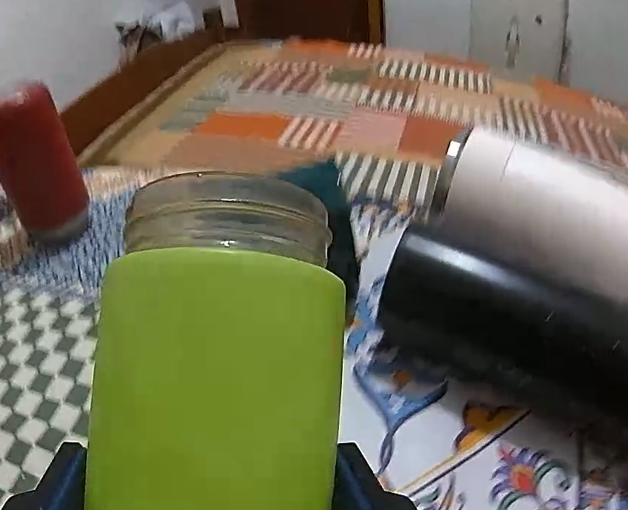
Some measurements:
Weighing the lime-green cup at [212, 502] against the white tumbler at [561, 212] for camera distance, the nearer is the lime-green cup.
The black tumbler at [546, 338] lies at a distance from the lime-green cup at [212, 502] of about 16.2 centimeters.
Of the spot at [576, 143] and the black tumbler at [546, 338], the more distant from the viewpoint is the spot at [576, 143].
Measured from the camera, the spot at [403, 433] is 19.9 centimeters away.
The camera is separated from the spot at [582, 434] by 19.7 centimeters.
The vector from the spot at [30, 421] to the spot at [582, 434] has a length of 29.5 centimeters.
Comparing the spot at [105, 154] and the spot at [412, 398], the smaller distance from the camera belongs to the spot at [412, 398].
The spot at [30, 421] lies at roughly 19.9 centimeters from the camera.
